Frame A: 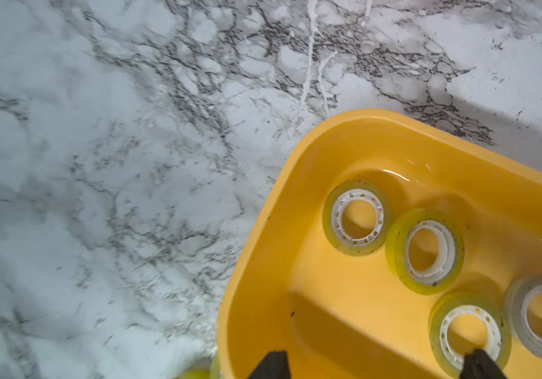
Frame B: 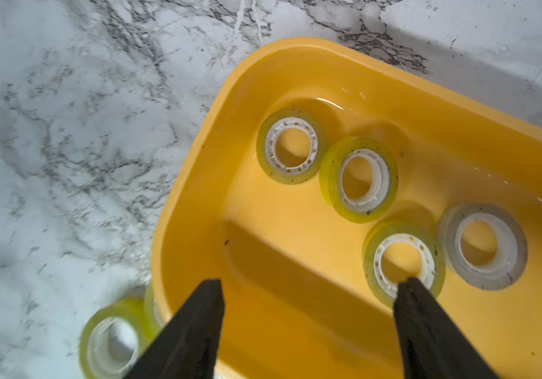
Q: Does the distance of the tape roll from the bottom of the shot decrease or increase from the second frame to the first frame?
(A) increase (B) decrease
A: B
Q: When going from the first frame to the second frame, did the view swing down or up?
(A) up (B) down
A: B
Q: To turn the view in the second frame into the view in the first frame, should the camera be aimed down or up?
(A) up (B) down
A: A
